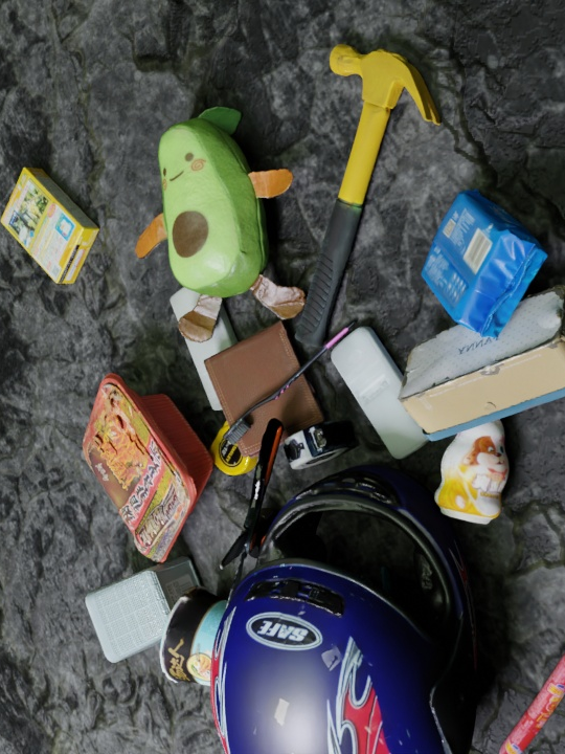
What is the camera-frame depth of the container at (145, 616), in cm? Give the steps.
Opposite edges: (93, 629), (200, 583)
Real span across the line of sight ≈ 13.8 cm
Apparent span = sqrt((200 - 93)^2 + (629 - 583)^2) = 116 px
Focal length ≈ 960 px
Depth = focal length * real span / apparent span = 960 * 13.8 / 116 = 114.2 cm
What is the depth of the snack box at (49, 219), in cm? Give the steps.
Opposite edges: (12, 189), (84, 263)
Real span across the line of sight ≈ 13.3 cm
Apparent span = sqrt((84 - 12)^2 + (263 - 189)^2) = 103 px
Depth = focal length * real span / apparent span = 960 * 13.3 / 103 = 124.0 cm
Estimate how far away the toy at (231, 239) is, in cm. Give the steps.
Opposite edges: (209, 108), (209, 339)
Real span across the line of sight ≈ 24.9 cm
Apparent span = 339 - 108 = 231 px
Depth = focal length * real span / apparent span = 960 * 24.9 / 231 = 103.5 cm
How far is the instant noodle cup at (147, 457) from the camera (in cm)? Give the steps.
Opposite edges: (100, 382), (184, 526)
Real span across the line of sight ≈ 19.3 cm
Apparent span = sqrt((184 - 100)^2 + (526 - 382)^2) = 167 px
Depth = focal length * real span / apparent span = 960 * 19.3 / 167 = 110.9 cm
